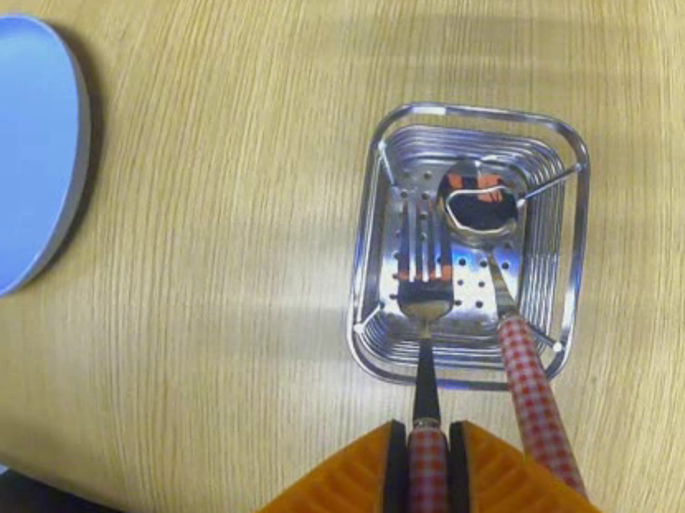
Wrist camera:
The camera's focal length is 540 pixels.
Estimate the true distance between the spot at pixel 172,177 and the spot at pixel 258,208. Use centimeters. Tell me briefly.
Around 5.7 centimeters, point to point.
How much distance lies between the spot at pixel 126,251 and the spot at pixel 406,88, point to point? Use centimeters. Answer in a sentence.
That's roughly 19.1 centimeters.
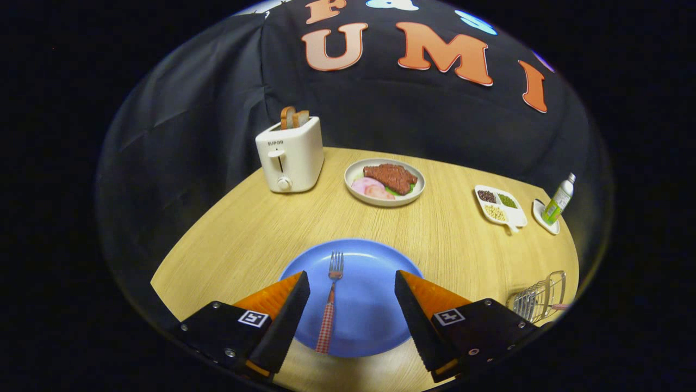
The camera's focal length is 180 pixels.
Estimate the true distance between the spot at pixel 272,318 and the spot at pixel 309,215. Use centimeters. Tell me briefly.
Around 29.7 centimeters, point to point.
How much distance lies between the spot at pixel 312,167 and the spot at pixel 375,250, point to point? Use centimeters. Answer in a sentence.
That's roughly 26.4 centimeters.
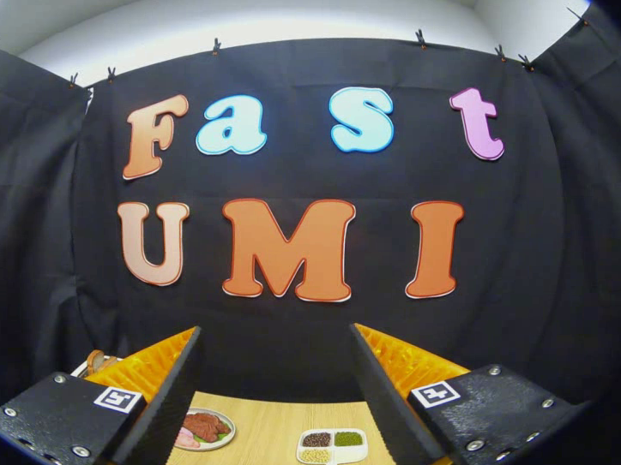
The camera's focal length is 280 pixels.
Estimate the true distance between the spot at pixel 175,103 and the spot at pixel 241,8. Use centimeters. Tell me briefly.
Around 62.2 centimeters, point to point.
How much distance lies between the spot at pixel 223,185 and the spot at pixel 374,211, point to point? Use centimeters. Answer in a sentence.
That's roughly 42.0 centimeters.
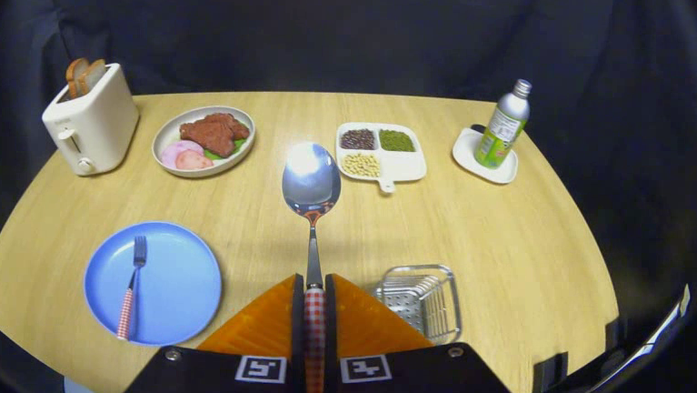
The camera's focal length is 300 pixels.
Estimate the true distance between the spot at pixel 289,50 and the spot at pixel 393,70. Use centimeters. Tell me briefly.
Around 26.7 centimeters, point to point.
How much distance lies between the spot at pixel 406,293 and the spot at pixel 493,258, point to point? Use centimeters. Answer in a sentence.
That's roughly 14.6 centimeters.
